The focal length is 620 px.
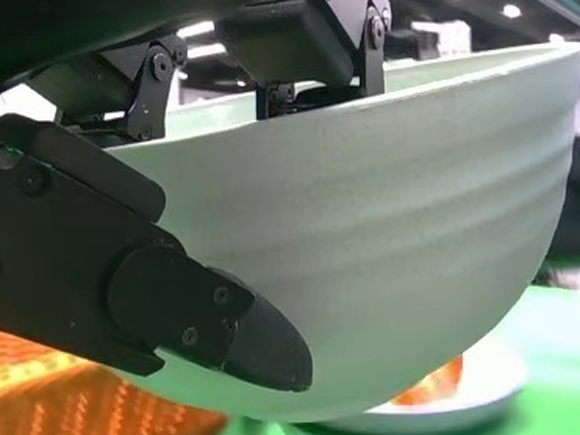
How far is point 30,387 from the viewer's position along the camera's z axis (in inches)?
10.87

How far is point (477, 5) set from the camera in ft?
20.450

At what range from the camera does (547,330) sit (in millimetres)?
631

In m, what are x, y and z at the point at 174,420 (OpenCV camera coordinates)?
(-0.068, 0.118, 0.373)

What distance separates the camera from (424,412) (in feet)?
1.250

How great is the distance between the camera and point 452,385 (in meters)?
0.399

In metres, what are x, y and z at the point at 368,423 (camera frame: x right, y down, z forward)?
(0.048, 0.124, 0.385)

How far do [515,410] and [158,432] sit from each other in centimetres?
24.6

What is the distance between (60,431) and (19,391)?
1.76 inches

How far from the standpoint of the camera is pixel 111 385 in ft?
1.039

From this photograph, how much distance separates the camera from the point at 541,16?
6331 mm

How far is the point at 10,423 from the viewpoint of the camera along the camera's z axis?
0.281 m

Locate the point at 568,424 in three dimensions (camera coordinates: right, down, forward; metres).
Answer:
(0.185, 0.137, 0.415)

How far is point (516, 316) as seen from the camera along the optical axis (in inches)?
27.09
